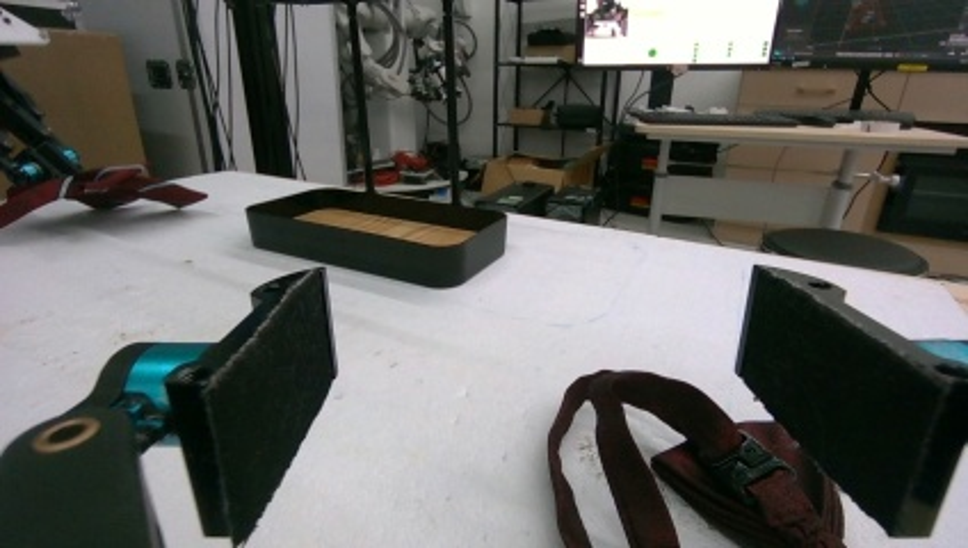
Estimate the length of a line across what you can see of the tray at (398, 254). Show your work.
Physical size ≈ 20.2 cm
Edge pixels: (246, 216), (501, 255)
Size in pixels = √((501 − 246)² + (255 − 216)²) = 258 px
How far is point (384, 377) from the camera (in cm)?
23.3
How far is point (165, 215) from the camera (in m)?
0.49
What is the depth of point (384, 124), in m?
3.04
